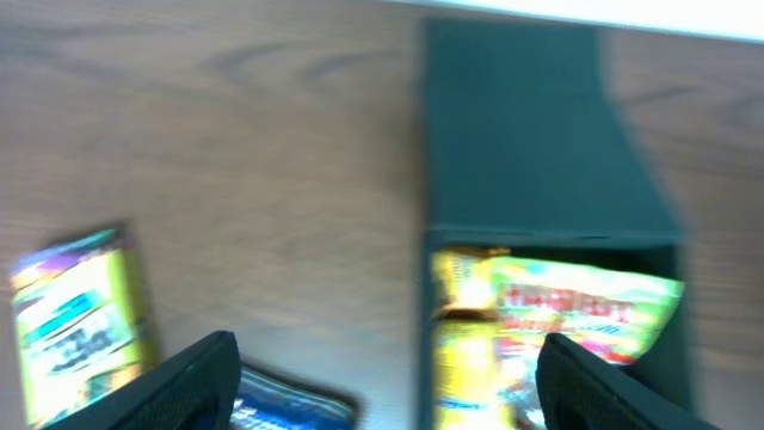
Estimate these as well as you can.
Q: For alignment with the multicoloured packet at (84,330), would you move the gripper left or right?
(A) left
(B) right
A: A
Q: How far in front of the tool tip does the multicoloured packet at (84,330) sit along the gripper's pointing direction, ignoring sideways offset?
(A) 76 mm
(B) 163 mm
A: B
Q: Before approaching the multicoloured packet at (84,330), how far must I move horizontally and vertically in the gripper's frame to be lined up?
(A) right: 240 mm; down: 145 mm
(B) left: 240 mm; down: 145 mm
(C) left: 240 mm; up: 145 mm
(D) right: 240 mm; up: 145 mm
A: B
